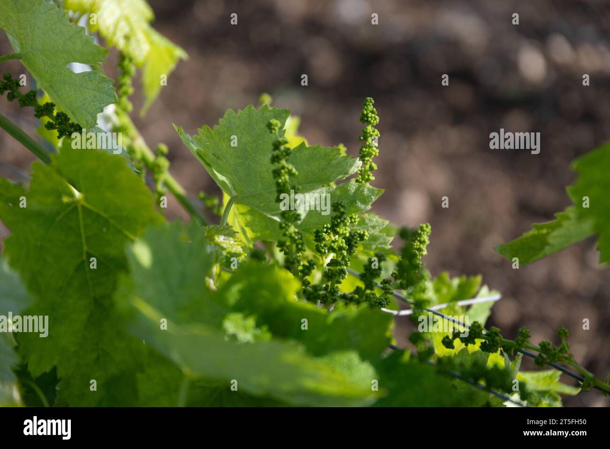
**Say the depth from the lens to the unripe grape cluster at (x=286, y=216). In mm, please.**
406mm

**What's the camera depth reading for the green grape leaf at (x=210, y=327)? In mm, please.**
354mm

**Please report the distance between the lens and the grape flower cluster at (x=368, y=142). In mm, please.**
422mm

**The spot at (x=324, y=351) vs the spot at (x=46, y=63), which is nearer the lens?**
the spot at (x=324, y=351)

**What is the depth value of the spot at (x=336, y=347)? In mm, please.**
363mm

